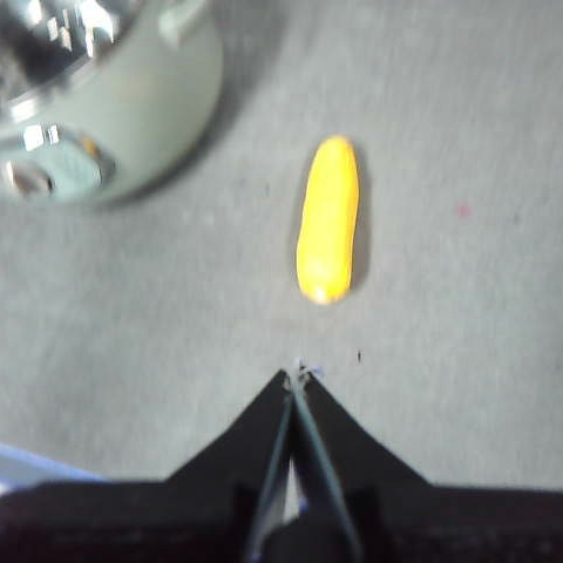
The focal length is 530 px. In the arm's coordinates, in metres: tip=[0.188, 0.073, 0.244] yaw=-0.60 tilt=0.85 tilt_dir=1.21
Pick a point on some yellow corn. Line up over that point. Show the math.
Yellow corn: pixel (330, 208)
Going straight down, the gripper lands at: (390, 476)
Error right in the picture ≈ -0.027 m
Error up in the picture ≈ 0.179 m
Picture right, in the arm's axes = (cos(yaw), sin(yaw)) = (cos(-0.60), sin(-0.60)) = (0.825, -0.565)
Picture up, in the arm's axes = (-sin(yaw), cos(yaw)) = (0.565, 0.825)
Move = error right × picture right + error up × picture up = -0.027 × (0.825, -0.565) + 0.179 × (0.565, 0.825) = (0.079, 0.163) m
Target = tip + move = (0.188, 0.073) + (0.079, 0.163) = (0.267, 0.236) m
Distance to move = √(0.079² + 0.163²) = 0.181 m
Lined up to begin with (within 0.02 m)? 0.181 ≥ 0.02, so no
